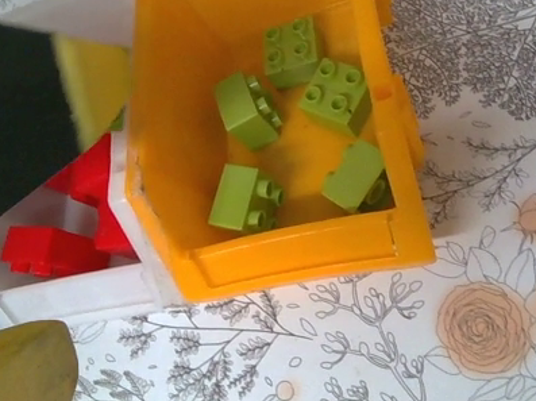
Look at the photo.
If the camera were pointing due north, would the green lego at pixel <246, 203> be west or east of the square green brick at pixel <336, 97>?
=> West
Camera's view: is leftward or rightward the way to push the square green brick at pixel <336, 97> so it ends up touching the green lego at pixel <246, 203>?
=> Leftward
